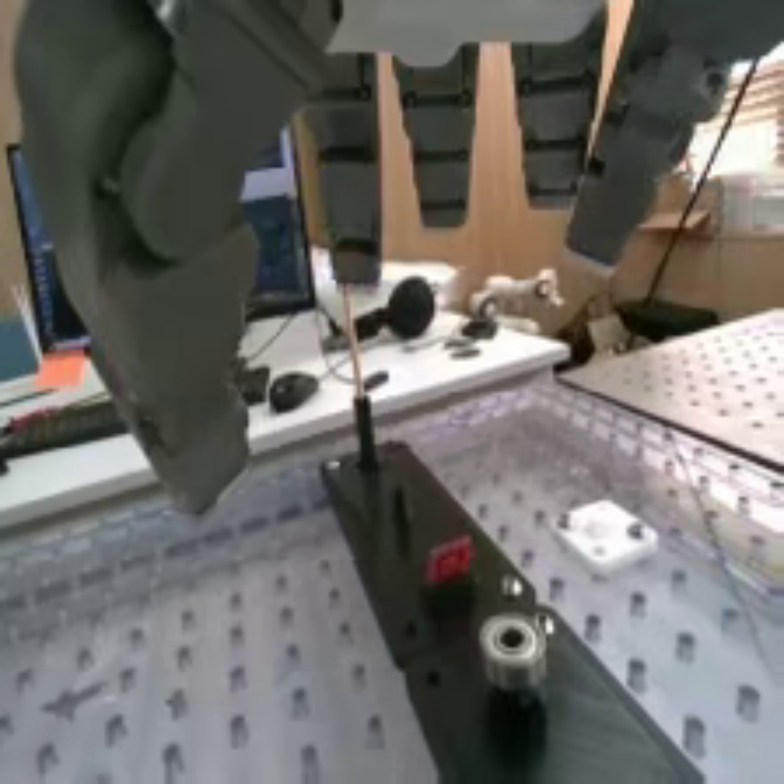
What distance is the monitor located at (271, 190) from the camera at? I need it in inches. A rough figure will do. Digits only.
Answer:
39
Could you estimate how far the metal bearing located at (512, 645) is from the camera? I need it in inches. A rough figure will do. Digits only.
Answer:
7
